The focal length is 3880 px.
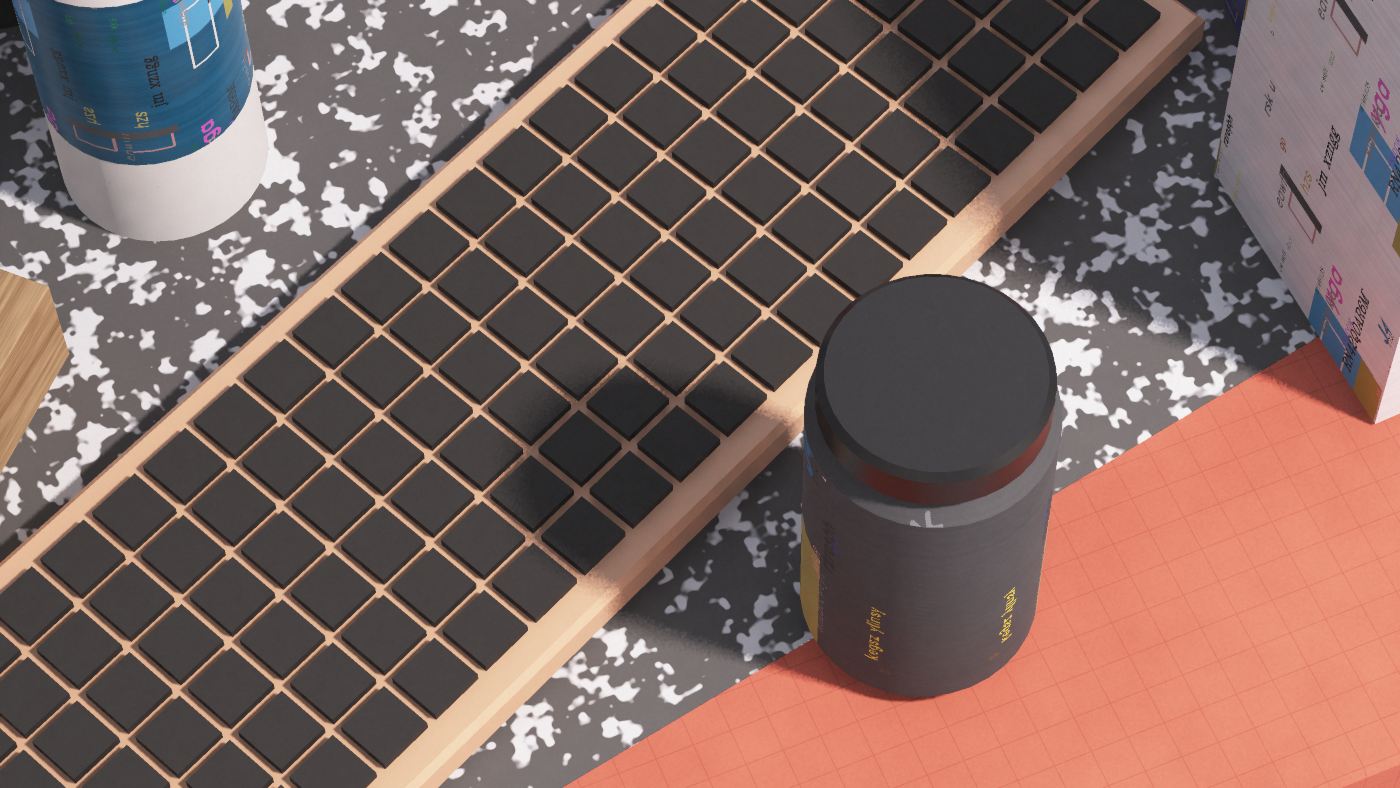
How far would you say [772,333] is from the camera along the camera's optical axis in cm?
107.1

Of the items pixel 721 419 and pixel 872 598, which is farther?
pixel 721 419

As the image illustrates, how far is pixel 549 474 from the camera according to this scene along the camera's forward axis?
1.050m

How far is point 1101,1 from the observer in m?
1.125

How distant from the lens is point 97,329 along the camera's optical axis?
43.06 inches

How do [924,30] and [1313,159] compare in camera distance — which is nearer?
[1313,159]

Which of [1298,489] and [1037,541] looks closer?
[1037,541]

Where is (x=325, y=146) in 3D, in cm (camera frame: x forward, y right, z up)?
(112.3, -10.9, 7.2)

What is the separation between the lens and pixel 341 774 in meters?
1.007

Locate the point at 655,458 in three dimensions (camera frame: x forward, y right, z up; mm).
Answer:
(1052, -12, -18)

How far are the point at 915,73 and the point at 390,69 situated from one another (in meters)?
0.154

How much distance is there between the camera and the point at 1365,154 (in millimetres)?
1005

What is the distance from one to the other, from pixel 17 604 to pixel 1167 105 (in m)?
0.360

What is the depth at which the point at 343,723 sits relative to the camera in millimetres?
1017

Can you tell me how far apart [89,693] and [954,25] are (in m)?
0.316

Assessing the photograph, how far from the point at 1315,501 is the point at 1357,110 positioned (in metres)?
0.121

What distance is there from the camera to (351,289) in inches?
42.50
